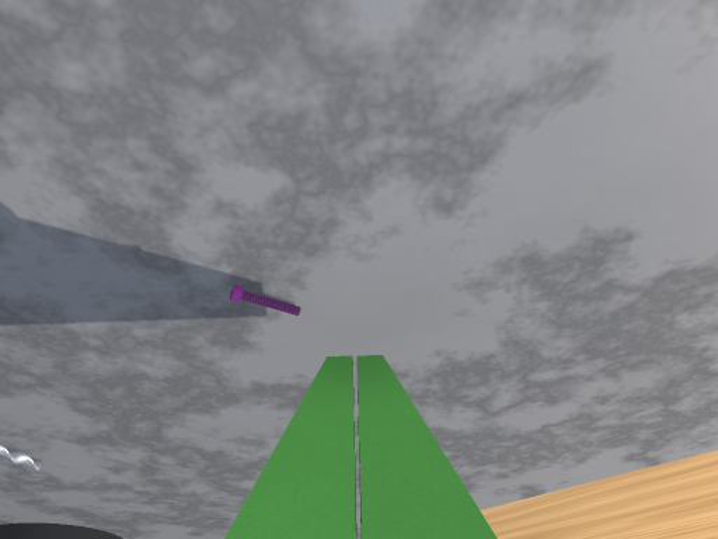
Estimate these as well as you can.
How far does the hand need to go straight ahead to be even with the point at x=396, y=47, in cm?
1.8
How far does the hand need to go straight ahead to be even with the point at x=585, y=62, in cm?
1.9
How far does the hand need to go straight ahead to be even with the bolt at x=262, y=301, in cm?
1.7
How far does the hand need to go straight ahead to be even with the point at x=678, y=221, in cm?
2.0
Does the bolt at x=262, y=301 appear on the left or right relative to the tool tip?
left
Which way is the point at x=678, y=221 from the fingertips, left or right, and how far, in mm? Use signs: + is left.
-83
